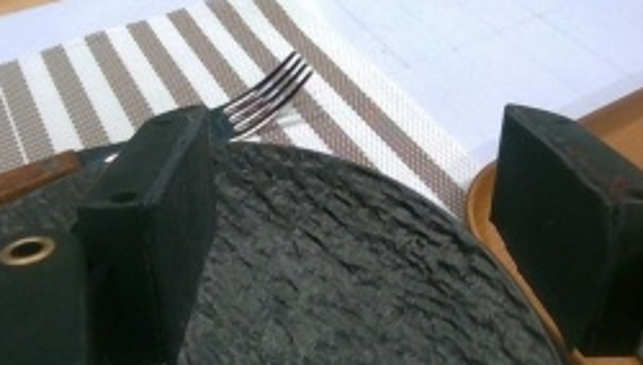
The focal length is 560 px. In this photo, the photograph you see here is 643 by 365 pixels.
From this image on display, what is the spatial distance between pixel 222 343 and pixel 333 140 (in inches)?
4.09

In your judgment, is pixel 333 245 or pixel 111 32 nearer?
pixel 333 245

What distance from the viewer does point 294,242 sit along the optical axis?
20.5 cm

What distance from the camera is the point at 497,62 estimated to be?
0.949 feet

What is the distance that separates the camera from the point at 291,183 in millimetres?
217

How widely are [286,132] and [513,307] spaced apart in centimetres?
12.2

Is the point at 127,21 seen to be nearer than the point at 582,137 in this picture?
No

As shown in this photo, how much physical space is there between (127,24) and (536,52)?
22.0cm

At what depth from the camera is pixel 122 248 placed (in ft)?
0.256

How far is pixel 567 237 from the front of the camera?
0.089 m

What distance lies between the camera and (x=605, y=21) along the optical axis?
32.0cm

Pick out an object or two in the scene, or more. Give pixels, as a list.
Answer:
- dark plate (348, 340)

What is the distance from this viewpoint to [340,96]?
26.7cm

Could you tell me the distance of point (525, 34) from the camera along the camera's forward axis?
30.8 cm

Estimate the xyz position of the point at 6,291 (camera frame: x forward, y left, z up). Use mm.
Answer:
(68, 39, -13)

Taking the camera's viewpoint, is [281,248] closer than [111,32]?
Yes

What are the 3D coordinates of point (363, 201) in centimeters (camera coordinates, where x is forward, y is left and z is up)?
(21.1, -1.6, -0.7)

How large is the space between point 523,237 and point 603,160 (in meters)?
0.020
